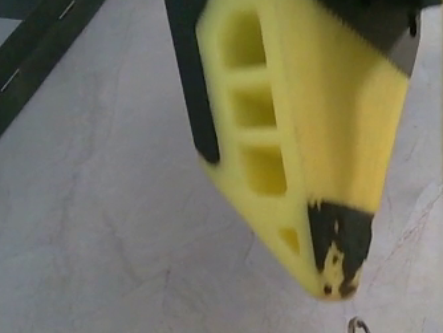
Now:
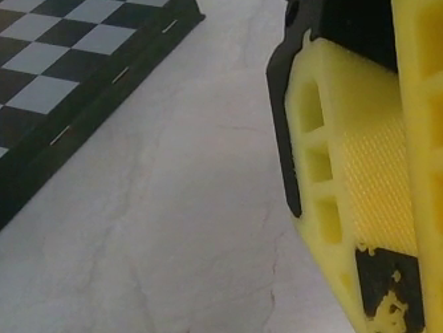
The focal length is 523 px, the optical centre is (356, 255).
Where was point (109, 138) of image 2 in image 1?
[65, 80]
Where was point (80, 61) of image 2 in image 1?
out of view
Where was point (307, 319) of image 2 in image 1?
hidden
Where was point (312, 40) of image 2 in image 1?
moved
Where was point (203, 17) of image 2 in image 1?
out of view
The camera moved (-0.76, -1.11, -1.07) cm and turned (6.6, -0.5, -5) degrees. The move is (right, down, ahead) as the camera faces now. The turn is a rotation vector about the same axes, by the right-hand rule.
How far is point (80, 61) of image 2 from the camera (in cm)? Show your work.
Same point in image 1: out of view, so can't triangulate
Estimated depth ~ 42.2 cm
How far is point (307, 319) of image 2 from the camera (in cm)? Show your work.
Same point in image 1: hidden, so can't triangulate
Estimated depth ~ 31.1 cm
